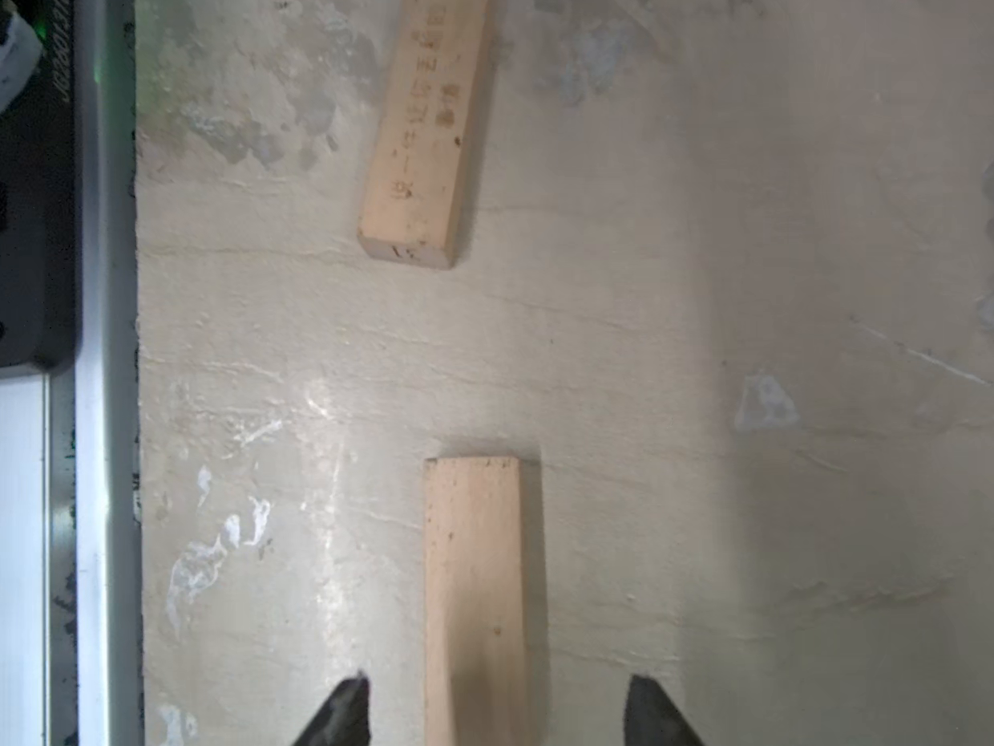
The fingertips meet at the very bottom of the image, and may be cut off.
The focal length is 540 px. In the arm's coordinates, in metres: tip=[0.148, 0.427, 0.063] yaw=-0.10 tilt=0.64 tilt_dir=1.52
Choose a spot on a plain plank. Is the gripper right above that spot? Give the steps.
Plain plank: pixel (475, 628)
Spot straight below the gripper: (498, 662)
Offset right in the picture ≈ -0.006 m
Offset up in the picture ≈ 0.006 m
Picture right, in the arm's axes = (cos(yaw), sin(yaw)) = (cos(-0.10), sin(-0.10)) = (0.995, -0.100)
Picture up, in the arm's axes = (-sin(yaw), cos(yaw)) = (0.100, 0.995)
Move = offset right × picture right + offset up × picture up = -0.006 × (0.995, -0.100) + 0.006 × (0.100, 0.995) = (-0.005, 0.007) m
New position = tip + move = (0.148, 0.427) + (-0.005, 0.007) = (0.143, 0.434) m
Distance to move = √((-0.005)² + 0.007²) = 0.009 m
Lined up (within 0.02 m)? 0.009 < 0.02, so yes
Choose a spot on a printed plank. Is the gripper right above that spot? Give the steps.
Printed plank: pixel (429, 115)
Spot straight below the gripper: (498, 662)
Offset right in the picture ≈ -0.017 m
Offset up in the picture ≈ 0.133 m
Picture right, in the arm's axes = (cos(yaw), sin(yaw)) = (cos(-0.10), sin(-0.10)) = (0.995, -0.100)
Picture up, in the arm's axes = (-sin(yaw), cos(yaw)) = (0.100, 0.995)
Move = offset right × picture right + offset up × picture up = -0.017 × (0.995, -0.100) + 0.133 × (0.100, 0.995) = (-0.004, 0.134) m
New position = tip + move = (0.148, 0.427) + (-0.004, 0.134) = (0.144, 0.561) m
Distance to move = √((-0.004)² + 0.134²) = 0.134 m
Lined up (within 0.02 m)? 0.134 ≥ 0.02, so no
